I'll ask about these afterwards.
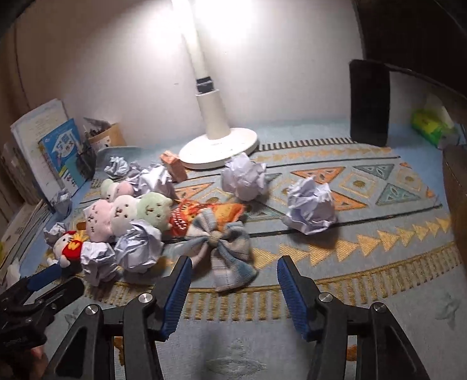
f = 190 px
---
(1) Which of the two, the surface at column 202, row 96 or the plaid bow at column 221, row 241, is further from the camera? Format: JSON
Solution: {"value": "surface at column 202, row 96"}
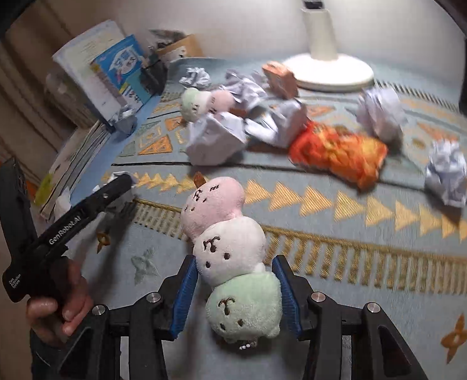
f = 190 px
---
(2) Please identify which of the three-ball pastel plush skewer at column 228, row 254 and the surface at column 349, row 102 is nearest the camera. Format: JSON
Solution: {"value": "three-ball pastel plush skewer at column 228, row 254"}
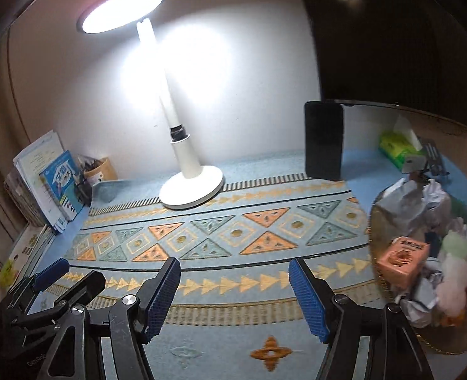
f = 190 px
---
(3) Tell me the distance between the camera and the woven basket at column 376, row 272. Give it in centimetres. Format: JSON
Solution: {"value_cm": 13.6}
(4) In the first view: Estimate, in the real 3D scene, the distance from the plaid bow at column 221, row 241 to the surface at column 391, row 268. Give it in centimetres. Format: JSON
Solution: {"value_cm": 15.8}
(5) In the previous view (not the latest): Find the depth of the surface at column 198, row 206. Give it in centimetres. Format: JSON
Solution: {"value_cm": 12.4}
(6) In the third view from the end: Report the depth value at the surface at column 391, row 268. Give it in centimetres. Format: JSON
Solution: {"value_cm": 11.7}
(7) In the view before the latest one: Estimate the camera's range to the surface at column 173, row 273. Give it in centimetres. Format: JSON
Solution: {"value_cm": 14.8}
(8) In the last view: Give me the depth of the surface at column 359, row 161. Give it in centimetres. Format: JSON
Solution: {"value_cm": 40.4}
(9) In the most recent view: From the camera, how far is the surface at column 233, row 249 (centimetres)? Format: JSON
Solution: {"value_cm": 27.8}
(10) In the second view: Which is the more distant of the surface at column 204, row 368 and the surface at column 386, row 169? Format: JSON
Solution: {"value": "surface at column 386, row 169"}
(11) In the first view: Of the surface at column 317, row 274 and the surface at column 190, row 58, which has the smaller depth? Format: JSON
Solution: {"value": "surface at column 317, row 274"}
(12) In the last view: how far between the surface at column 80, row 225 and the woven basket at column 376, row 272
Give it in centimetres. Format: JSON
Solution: {"value_cm": 67.2}
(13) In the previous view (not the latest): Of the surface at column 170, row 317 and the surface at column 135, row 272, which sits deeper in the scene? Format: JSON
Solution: {"value": "surface at column 135, row 272"}
